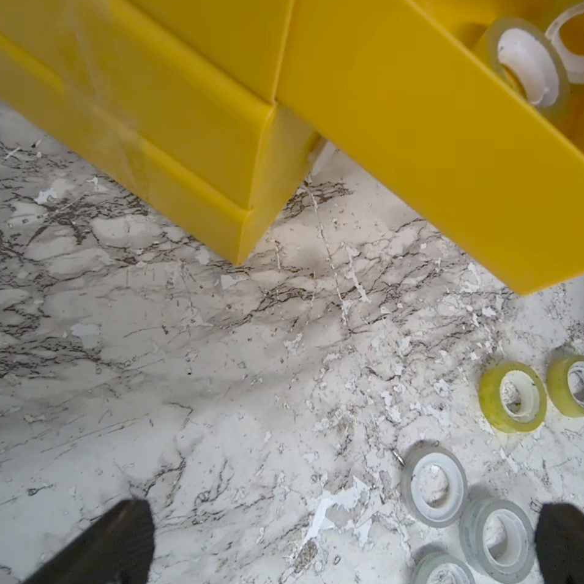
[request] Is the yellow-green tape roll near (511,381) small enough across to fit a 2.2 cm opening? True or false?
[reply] false
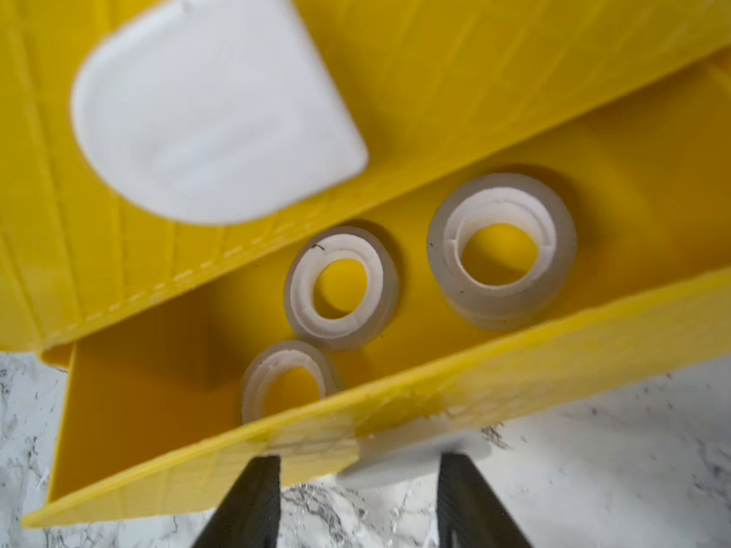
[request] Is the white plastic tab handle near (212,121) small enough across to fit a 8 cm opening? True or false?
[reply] true
